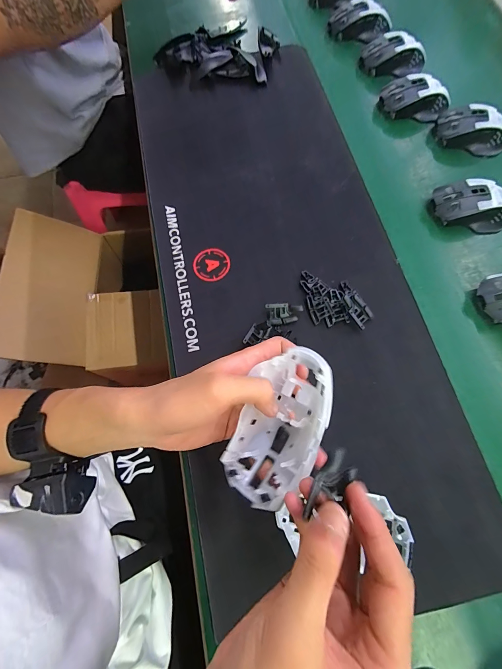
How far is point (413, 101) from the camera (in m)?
0.464
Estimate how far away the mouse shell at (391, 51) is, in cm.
51.5
